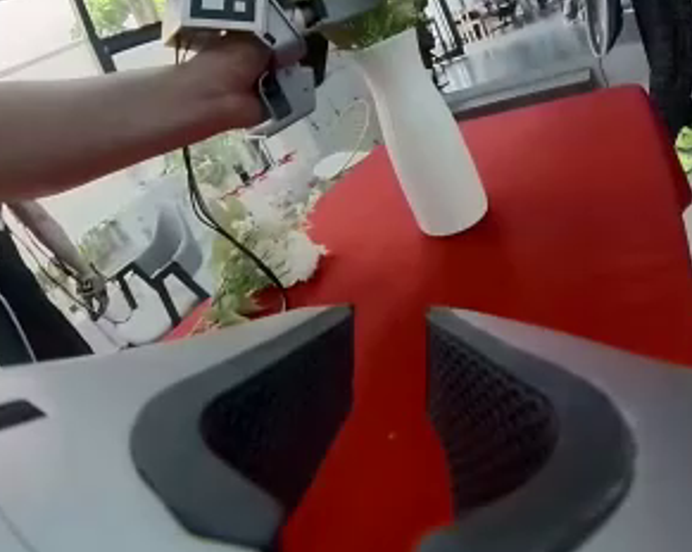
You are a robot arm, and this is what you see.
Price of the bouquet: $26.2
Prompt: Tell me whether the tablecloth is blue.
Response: No, the tablecloth isn't blue.

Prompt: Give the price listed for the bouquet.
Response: $26.2

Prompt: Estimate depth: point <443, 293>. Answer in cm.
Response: 36

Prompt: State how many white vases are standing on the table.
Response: Just one

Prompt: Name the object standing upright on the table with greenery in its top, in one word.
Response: Vase

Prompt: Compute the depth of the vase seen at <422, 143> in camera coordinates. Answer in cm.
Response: 35

